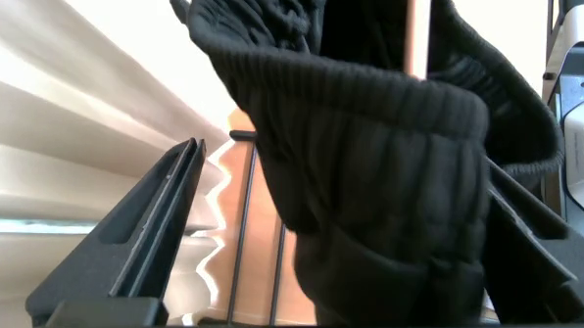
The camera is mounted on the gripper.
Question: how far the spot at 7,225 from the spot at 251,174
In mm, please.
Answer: approx. 857 mm

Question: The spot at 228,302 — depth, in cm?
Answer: approx. 124.8 cm

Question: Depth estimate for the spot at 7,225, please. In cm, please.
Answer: approx. 53.0 cm

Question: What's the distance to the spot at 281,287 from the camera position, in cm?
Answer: approx. 122.6 cm

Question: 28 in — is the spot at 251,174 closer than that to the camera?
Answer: no

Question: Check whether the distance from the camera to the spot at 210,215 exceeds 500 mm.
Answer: yes

